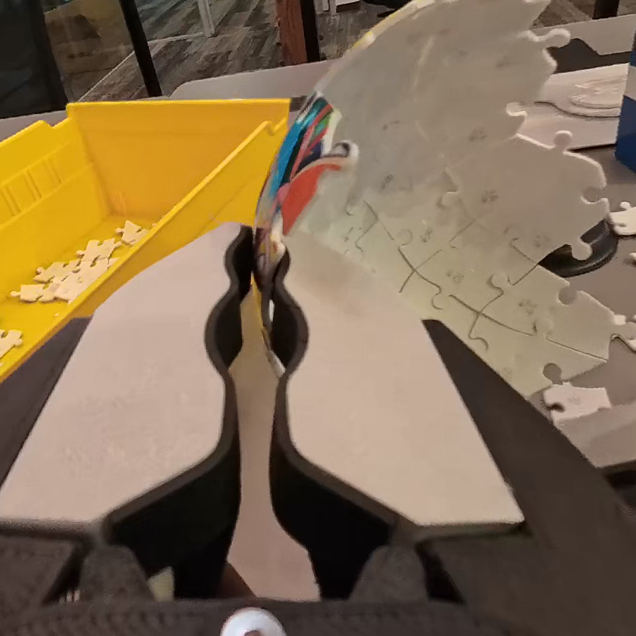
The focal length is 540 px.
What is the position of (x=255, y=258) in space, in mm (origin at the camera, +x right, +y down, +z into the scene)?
(-15, -14, 120)

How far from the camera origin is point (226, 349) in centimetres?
10.3

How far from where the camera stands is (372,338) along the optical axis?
0.09 m

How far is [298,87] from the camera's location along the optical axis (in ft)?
2.19

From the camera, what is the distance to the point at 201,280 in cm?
10.2

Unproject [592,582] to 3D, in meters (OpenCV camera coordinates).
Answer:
(0.028, 0.027, 0.064)

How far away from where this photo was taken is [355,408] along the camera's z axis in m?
0.08

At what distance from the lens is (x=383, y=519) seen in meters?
0.07

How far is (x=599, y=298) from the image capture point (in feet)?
1.06

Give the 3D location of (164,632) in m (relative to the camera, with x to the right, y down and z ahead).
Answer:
(-0.015, 0.029, 0.051)

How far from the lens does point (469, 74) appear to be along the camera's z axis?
0.15 meters

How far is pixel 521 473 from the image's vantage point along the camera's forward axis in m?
0.07
